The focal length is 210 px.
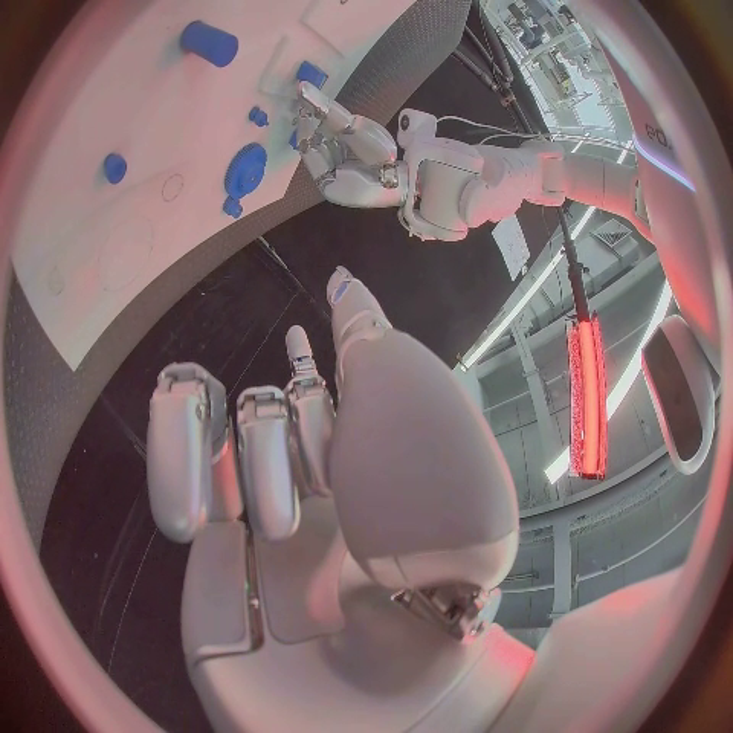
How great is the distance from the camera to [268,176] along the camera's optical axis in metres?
0.244

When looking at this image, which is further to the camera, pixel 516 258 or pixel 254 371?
pixel 516 258

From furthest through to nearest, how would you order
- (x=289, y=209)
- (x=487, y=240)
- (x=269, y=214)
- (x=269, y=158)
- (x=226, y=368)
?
(x=487, y=240)
(x=226, y=368)
(x=289, y=209)
(x=269, y=214)
(x=269, y=158)

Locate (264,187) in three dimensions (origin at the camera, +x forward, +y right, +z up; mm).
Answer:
(259, -151, 228)

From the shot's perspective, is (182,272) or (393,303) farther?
(393,303)

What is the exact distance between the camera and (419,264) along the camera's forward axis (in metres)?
0.979

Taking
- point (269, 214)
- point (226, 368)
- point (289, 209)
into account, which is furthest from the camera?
point (226, 368)

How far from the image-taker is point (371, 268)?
97.5 centimetres

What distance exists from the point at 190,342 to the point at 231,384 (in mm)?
194

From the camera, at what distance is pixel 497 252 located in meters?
0.956

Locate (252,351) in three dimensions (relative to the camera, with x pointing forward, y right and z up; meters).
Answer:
(0.741, -0.421, 0.045)

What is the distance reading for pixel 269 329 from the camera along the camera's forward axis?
2.627ft

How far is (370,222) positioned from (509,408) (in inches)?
107.09

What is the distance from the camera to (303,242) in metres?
0.879

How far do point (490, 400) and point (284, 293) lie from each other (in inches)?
117.24

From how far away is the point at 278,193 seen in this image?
1.032 ft

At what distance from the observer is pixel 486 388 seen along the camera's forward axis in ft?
9.140

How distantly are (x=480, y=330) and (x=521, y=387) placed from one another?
1.919 metres

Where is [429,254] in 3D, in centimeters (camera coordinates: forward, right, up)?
(96.1, 35.8, 46.1)

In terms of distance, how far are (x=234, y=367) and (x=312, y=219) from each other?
24.73 inches

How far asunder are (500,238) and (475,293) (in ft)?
1.015

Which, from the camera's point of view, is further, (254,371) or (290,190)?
(254,371)

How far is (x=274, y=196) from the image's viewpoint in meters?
0.309
